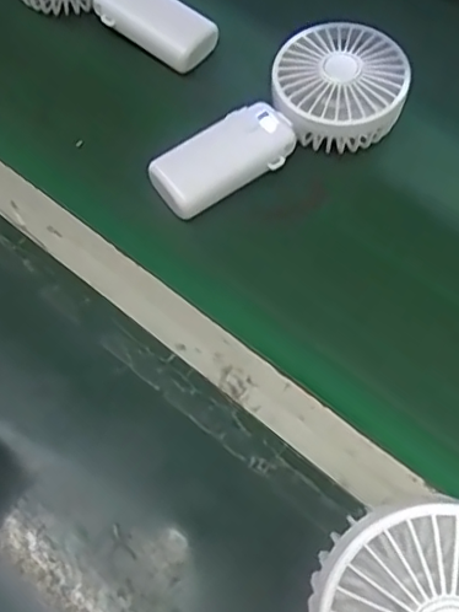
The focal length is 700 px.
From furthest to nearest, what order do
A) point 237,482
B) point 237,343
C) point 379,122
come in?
1. point 379,122
2. point 237,343
3. point 237,482

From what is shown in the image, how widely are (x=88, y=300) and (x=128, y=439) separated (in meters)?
0.084

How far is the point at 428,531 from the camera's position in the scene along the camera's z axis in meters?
0.261

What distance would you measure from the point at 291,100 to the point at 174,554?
285 millimetres

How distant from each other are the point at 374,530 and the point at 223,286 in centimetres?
23.3

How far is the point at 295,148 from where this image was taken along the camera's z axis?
0.463 metres

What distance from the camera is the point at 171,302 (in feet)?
1.382

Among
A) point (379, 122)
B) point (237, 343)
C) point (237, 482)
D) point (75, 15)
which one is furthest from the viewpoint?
point (75, 15)

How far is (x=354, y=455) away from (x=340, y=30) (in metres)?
0.285

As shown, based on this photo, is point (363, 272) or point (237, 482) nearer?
point (237, 482)

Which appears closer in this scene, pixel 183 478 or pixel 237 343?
pixel 183 478

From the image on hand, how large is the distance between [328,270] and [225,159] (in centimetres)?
10.0

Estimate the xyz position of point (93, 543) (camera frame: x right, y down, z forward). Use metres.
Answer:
(-0.068, 0.118, 0.352)

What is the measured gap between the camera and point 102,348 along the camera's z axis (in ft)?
1.285

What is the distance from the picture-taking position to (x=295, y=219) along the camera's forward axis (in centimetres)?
46.5

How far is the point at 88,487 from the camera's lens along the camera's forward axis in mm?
364

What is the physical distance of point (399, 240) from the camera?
46.5 cm

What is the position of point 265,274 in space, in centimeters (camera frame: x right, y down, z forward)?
(2.4, -2.1, 46.7)

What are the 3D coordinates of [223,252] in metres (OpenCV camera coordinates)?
(-0.004, -0.036, 0.465)

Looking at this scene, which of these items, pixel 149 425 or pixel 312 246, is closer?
pixel 149 425

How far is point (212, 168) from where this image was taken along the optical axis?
44.3cm

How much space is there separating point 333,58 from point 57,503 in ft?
1.071

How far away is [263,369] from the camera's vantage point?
404mm
